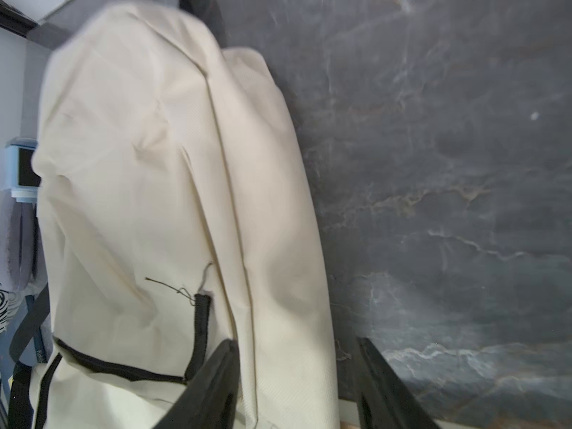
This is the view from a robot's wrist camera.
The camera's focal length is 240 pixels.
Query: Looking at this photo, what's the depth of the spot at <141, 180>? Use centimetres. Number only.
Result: 15.8
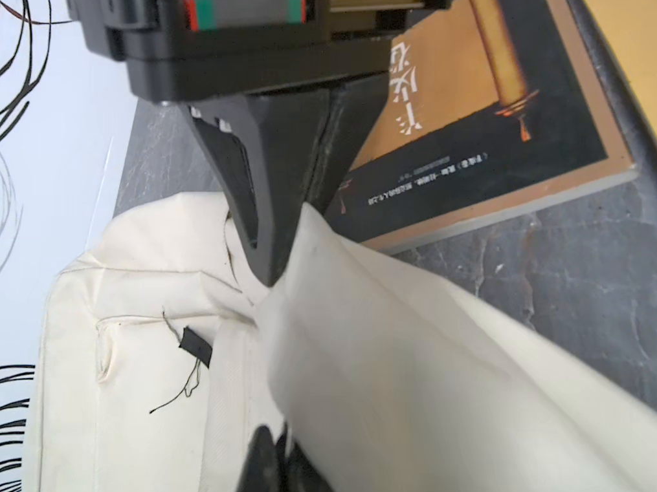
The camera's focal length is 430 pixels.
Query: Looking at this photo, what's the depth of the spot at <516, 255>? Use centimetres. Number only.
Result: 19.1
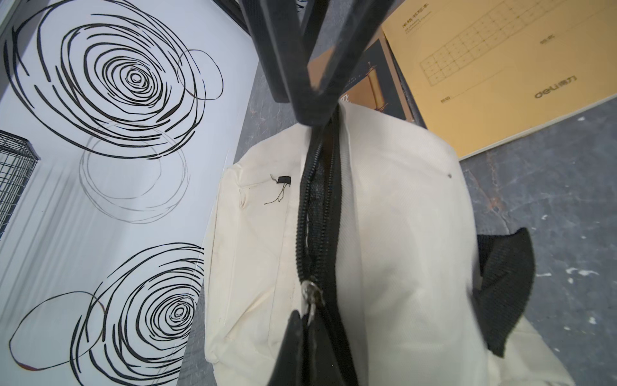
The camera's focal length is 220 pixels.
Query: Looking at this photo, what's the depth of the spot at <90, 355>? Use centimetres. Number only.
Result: 41.5
